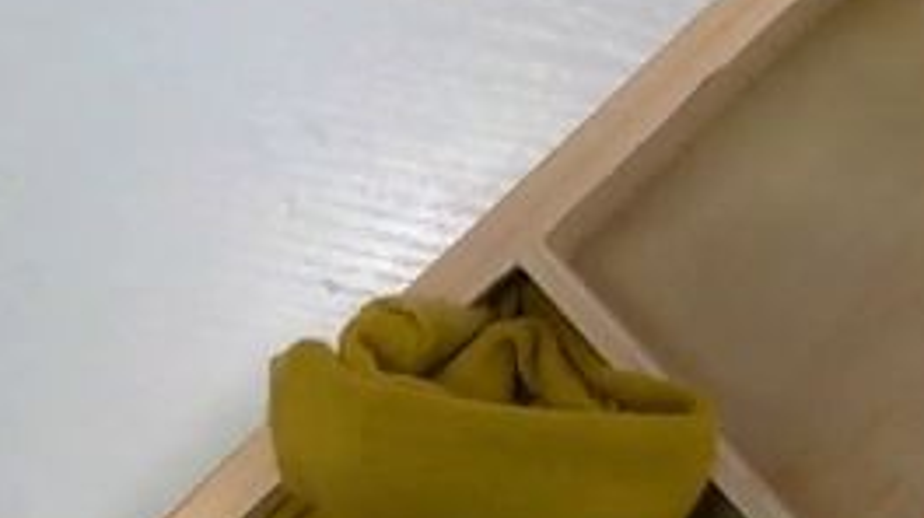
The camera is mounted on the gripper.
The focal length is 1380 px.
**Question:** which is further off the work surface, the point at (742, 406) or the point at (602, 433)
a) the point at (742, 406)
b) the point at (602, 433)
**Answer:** b)

